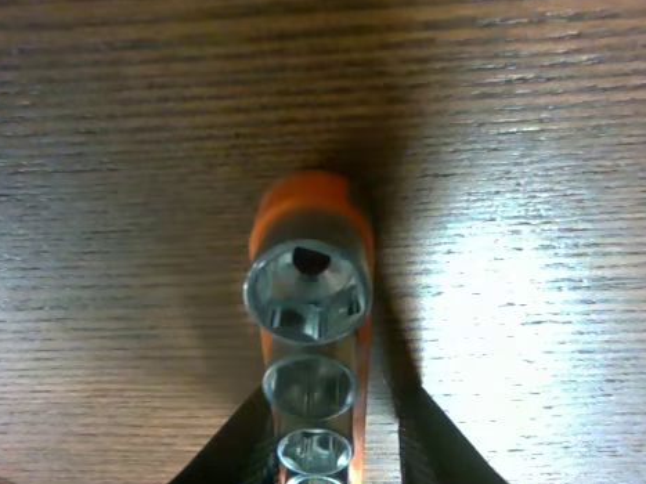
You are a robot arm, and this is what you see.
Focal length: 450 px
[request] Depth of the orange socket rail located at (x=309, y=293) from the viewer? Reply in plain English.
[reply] It's about 6 centimetres away.
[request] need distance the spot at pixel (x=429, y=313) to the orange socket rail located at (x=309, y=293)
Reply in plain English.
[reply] Best guess: 3 centimetres.
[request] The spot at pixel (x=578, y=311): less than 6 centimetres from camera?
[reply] No
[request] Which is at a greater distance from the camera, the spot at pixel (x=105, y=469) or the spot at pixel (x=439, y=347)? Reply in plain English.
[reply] The spot at pixel (x=105, y=469).
